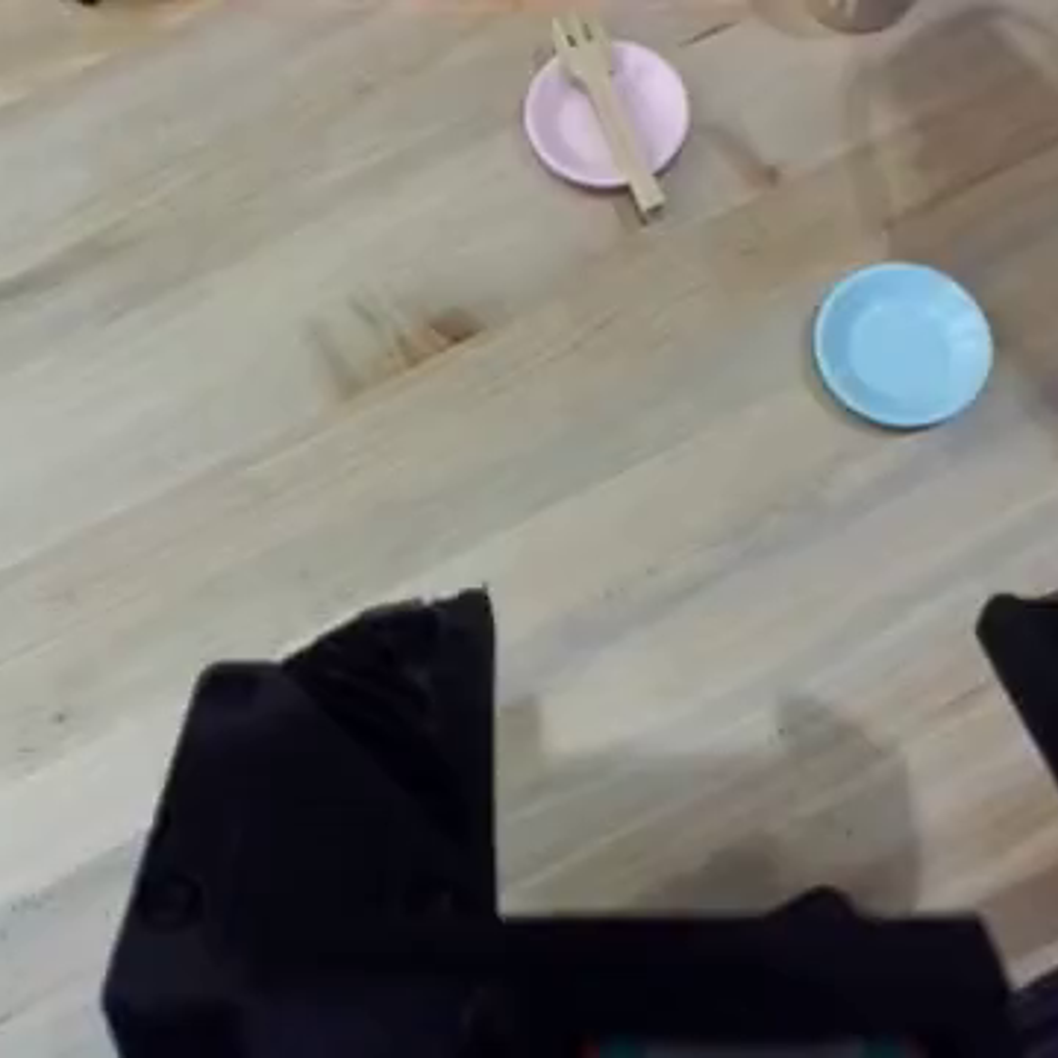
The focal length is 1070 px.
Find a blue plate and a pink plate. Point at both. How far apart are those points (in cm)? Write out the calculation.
Blue plate: pixel (900, 327), depth ≈ 49.5 cm
Pink plate: pixel (559, 119), depth ≈ 52.7 cm
Gap across the image ≈ 19.0 cm
Depth gap = 52.7 - 49.5 = 3.2 cm
Total distance = sqrt(gap across the image^2 + depth gap^2) = sqrt(19.0^2 + 3.2^2) = 19.3 cm
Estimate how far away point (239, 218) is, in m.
0.53
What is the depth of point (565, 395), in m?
0.50
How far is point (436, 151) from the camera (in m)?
0.53
